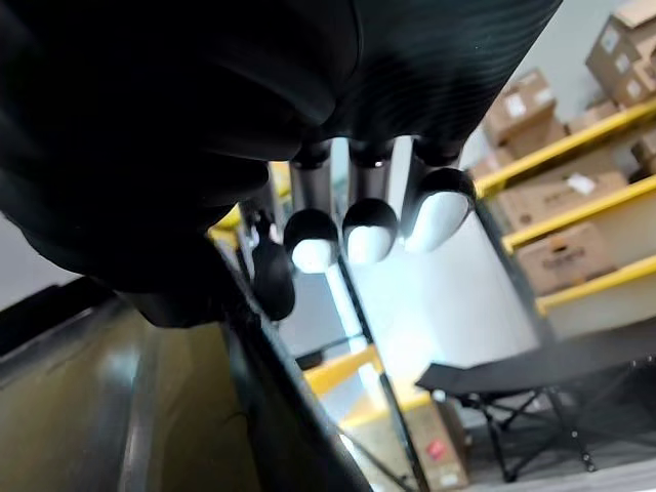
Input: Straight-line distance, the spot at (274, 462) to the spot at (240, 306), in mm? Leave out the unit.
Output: 37
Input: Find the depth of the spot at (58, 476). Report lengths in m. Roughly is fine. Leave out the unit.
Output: 0.08
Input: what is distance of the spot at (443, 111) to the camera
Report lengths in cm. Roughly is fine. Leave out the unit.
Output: 8
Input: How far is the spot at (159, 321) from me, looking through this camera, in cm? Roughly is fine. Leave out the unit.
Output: 8
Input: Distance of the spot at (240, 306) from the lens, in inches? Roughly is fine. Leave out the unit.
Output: 3
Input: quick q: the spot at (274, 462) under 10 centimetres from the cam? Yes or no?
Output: Yes.
